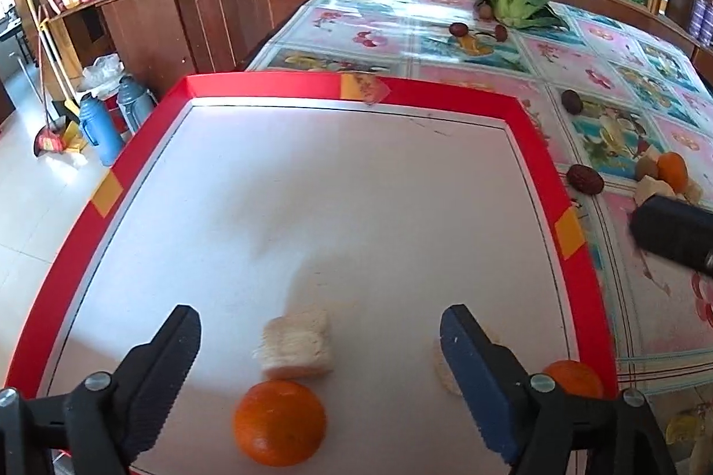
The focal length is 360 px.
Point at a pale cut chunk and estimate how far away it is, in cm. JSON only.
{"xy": [297, 343], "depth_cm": 12.1}
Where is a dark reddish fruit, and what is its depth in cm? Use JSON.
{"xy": [587, 180], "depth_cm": 19.3}
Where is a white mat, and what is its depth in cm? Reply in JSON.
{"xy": [335, 229], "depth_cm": 18.6}
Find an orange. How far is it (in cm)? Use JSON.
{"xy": [280, 421], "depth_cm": 10.0}
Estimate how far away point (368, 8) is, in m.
0.438
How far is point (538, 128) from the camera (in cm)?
25.0
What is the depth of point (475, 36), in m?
0.374
